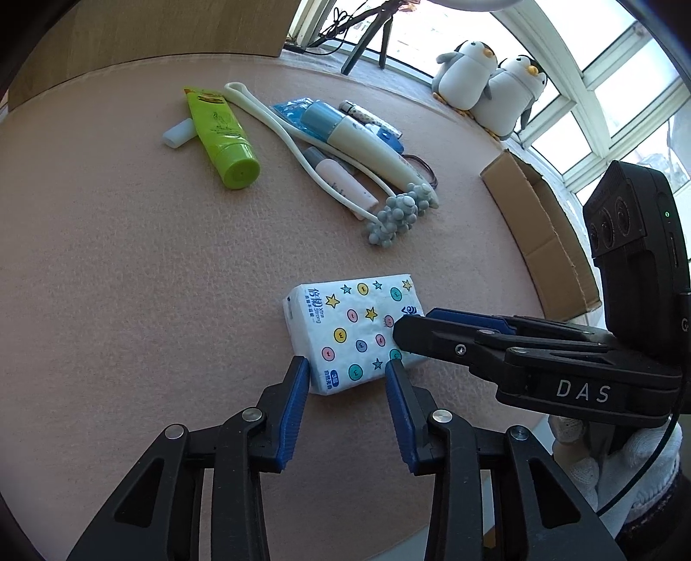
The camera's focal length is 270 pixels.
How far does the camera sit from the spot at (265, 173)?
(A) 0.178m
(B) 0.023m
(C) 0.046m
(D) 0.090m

A

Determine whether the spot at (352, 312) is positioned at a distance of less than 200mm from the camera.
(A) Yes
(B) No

A

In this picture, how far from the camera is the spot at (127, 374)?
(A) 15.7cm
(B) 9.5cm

B

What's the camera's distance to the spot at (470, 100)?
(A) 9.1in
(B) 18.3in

B

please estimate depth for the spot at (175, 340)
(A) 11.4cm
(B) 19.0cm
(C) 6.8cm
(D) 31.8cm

A

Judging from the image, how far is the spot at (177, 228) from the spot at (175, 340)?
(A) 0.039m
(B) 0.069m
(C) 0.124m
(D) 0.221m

B

